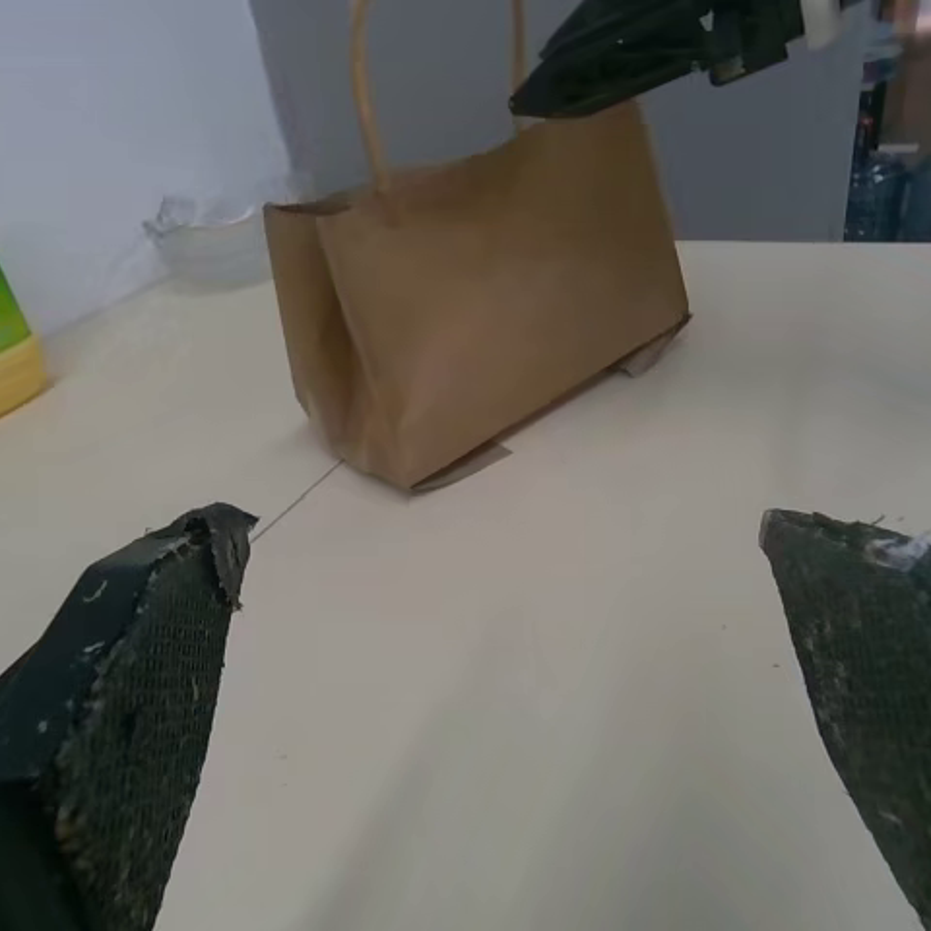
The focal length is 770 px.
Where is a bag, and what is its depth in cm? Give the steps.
Pixel: (456, 295)
Edges: (392, 481), (529, 129)
Size in pixels = √((529 - 392)² + (481 - 129)²) = 378 px
True size ≈ 17.8 cm
Depth = focal length · true size / size in pixels = 770 · 17.8 / 378 = 36.3 cm
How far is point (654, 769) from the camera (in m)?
0.22
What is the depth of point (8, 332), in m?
0.52
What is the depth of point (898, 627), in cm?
7.3
